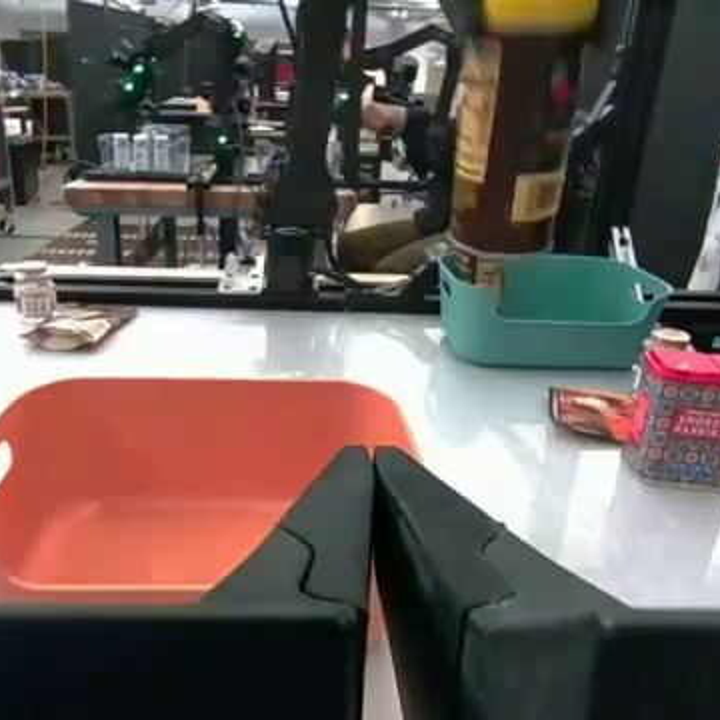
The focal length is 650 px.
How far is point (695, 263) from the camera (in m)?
2.951
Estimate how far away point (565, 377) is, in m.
0.600
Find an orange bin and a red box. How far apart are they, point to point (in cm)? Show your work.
Orange bin: at (163, 467), depth ≈ 37.8 cm
Red box: at (701, 391), depth ≈ 40.3 cm
Gap in the image plane ≈ 33.3 cm
Depth gap = 40.3 − 37.8 = 2.5 cm
Distance = √(gap in the image plane² + depth gap²) = √(33.3² + 2.5²) = 33.4 cm
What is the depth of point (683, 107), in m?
2.660
